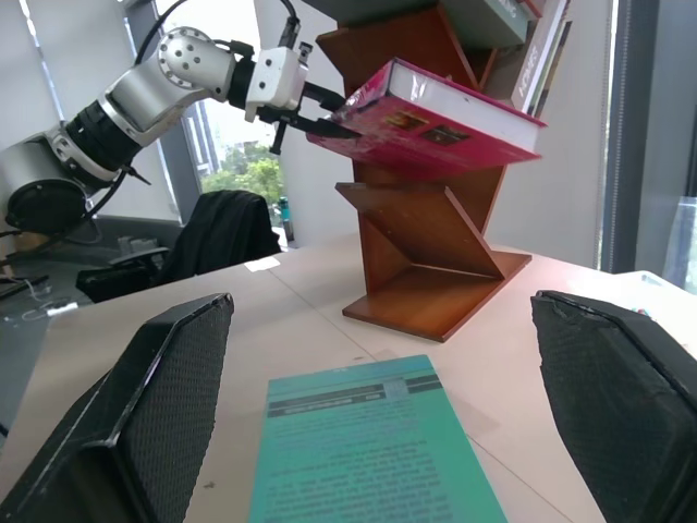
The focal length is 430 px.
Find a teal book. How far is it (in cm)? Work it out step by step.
Location: (366, 444)
Endpoints: (261, 439), (467, 439)
Apparent size = 467 - 261 = 206 px
True size ≈ 16.6 cm
Depth = focal length · true size / apparent size = 430 · 16.6 / 206 = 34.7 cm
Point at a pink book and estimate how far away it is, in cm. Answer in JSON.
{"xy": [427, 128], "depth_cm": 35.2}
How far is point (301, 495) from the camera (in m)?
0.30
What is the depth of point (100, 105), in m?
0.41
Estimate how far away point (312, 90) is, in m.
0.43
